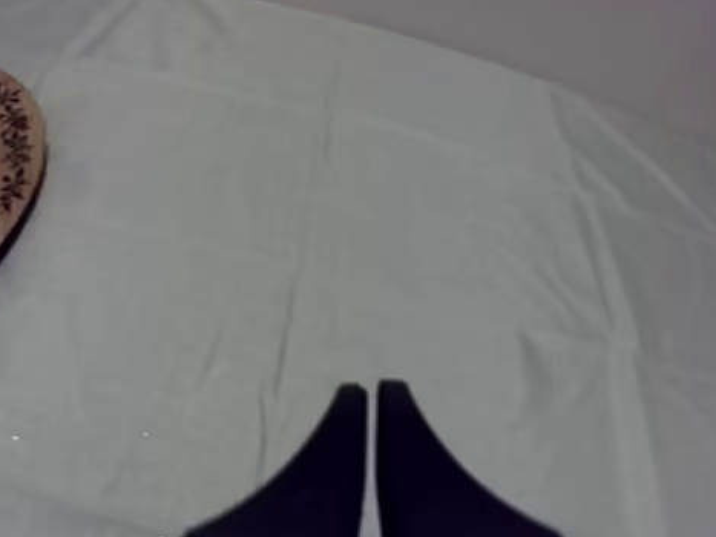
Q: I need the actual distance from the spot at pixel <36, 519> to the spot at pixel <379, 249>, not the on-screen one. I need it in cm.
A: 25.6 cm
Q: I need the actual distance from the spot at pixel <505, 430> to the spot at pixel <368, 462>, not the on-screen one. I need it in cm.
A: 23.5 cm
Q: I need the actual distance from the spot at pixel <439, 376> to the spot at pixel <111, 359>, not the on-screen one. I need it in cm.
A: 17.5 cm
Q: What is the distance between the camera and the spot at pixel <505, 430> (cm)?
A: 30.4 cm
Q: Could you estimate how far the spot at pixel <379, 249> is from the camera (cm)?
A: 37.9 cm
